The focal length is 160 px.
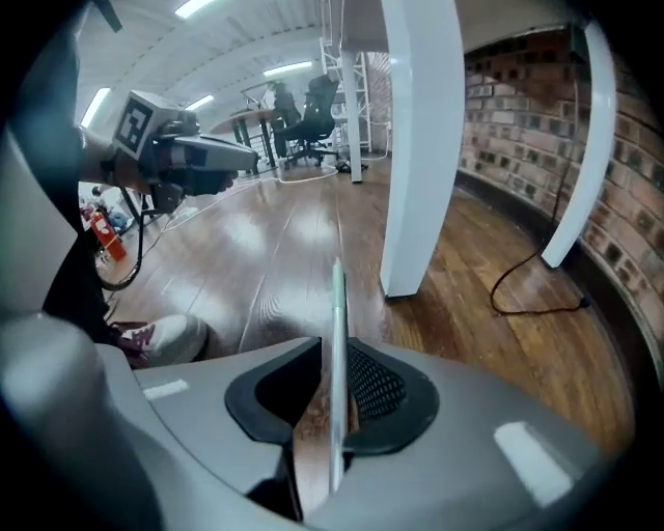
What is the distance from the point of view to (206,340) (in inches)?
7.96

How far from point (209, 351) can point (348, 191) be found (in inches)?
28.42

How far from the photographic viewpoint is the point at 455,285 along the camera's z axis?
0.241 metres

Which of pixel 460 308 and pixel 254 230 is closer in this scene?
pixel 460 308

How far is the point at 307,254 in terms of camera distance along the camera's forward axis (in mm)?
348

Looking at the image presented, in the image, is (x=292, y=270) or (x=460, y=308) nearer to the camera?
(x=460, y=308)

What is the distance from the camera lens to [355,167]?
0.734 m

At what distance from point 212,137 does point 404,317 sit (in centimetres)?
38.2

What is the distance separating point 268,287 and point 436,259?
0.345 m

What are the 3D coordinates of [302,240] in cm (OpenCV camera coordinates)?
(-8.1, -5.8, 39.9)

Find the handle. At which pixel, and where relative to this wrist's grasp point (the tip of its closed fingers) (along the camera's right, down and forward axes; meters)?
(337, 311), offset (0.013, 0.021, 0.123)

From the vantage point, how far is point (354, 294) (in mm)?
256

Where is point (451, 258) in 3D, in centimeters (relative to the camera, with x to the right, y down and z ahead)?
(25.6, -0.8, 29.3)

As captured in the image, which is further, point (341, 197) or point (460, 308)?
point (341, 197)

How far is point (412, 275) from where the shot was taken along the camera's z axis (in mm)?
208

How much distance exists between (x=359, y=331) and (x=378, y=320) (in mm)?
32

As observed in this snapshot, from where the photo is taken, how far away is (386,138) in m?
1.511

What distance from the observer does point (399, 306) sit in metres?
0.229
